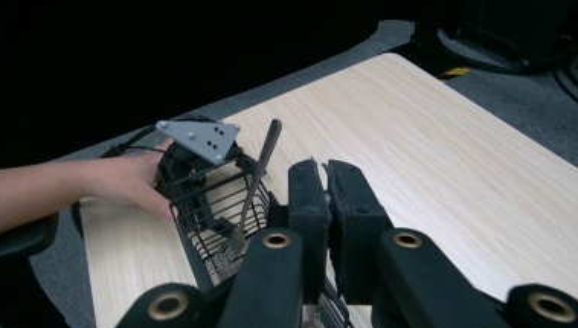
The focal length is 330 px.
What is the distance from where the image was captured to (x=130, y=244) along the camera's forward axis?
1.362ft

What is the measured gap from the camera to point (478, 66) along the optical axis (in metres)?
1.56

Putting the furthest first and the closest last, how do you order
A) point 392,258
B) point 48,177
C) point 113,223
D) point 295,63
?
1. point 295,63
2. point 113,223
3. point 48,177
4. point 392,258

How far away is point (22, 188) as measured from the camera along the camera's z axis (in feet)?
1.17

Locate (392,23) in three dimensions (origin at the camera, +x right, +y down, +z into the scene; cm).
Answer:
(54.6, -73.9, 173.4)

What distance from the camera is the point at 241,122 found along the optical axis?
1.792 ft

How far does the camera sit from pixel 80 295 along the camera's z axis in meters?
1.06

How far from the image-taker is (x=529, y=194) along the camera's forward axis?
40.7 cm

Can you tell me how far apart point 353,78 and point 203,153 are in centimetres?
36.2

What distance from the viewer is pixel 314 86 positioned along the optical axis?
593 mm

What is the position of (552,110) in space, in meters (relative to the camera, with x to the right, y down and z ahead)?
(1.097, -0.222, 1.357)

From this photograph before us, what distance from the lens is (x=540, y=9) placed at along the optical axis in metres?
1.34

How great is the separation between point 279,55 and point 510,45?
1.09 meters

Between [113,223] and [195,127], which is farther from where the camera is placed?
[113,223]

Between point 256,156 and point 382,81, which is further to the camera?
point 382,81

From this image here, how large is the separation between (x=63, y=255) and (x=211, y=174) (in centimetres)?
100.5

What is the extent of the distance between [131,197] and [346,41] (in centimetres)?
124.7

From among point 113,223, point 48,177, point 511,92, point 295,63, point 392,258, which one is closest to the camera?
point 392,258

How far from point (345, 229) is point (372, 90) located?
528 mm

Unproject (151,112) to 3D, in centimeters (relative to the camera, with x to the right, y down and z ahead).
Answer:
(-45.2, -17.1, 109.5)

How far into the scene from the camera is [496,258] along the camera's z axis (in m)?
0.36

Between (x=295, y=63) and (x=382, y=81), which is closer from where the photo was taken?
(x=382, y=81)

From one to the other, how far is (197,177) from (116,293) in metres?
0.16
